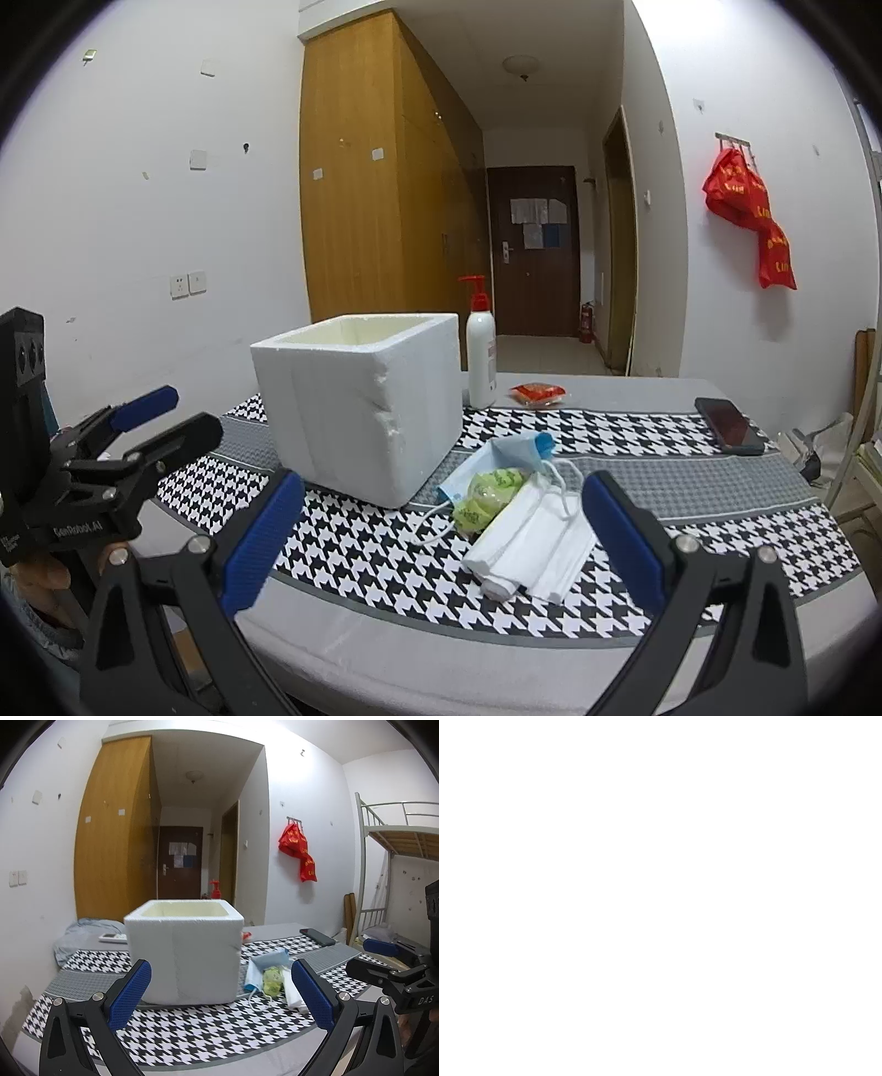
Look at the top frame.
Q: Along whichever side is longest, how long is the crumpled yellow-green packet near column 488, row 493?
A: ~7.3 centimeters
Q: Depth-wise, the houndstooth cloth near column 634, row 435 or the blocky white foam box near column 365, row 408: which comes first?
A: the blocky white foam box
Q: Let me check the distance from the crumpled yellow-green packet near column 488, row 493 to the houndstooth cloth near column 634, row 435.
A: ~25.2 centimeters
